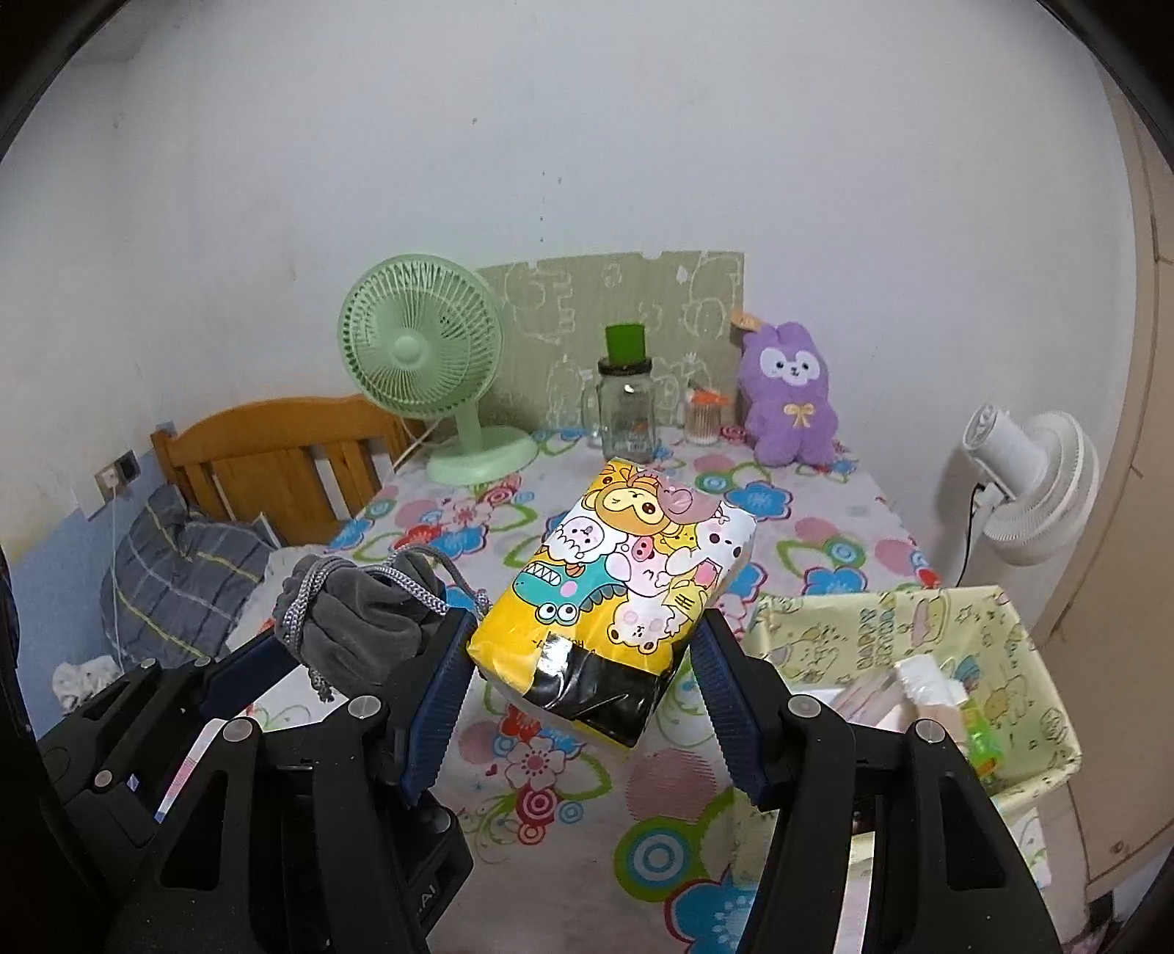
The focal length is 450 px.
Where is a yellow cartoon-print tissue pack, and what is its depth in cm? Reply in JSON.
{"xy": [585, 641], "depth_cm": 10.3}
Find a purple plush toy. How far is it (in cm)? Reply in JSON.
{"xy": [792, 422], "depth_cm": 54.6}
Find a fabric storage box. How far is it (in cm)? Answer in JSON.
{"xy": [821, 641], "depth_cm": 24.6}
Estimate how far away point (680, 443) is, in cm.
66.1
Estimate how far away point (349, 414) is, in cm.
74.8
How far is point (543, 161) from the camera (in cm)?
52.6
